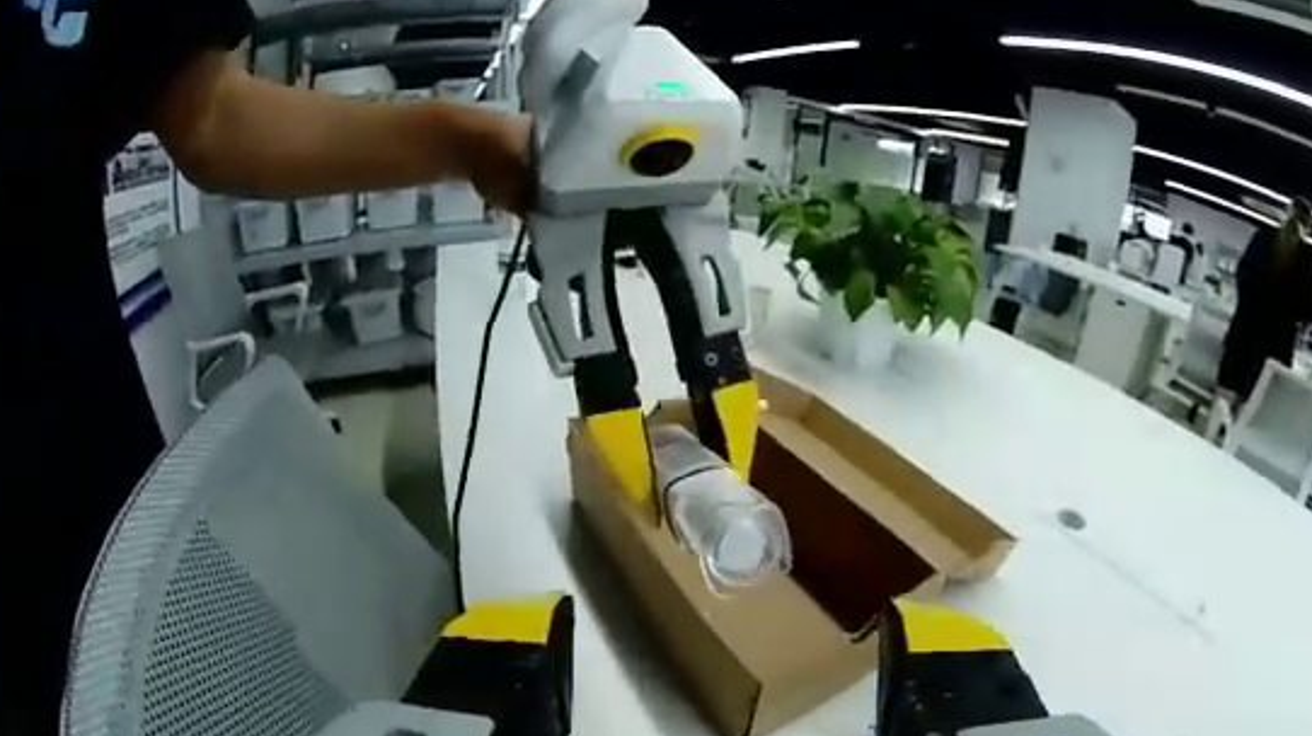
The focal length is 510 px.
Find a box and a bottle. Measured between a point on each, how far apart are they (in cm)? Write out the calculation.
Box: pixel (681, 618), depth: about 28.0 cm
Bottle: pixel (717, 519), depth: about 14.7 cm
Difference across the image: about 11.0 cm
Depth difference = 28.0 - 14.7 = 13.3 cm
Distance = sqrt(difference across the image^2 + depth difference^2) = sqrt(11.0^2 + 13.3^2) = 17.3 cm
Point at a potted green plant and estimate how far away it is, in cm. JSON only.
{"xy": [875, 250], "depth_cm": 70.8}
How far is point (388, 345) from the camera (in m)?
2.173
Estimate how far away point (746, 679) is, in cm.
22.7
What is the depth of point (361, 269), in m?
2.381
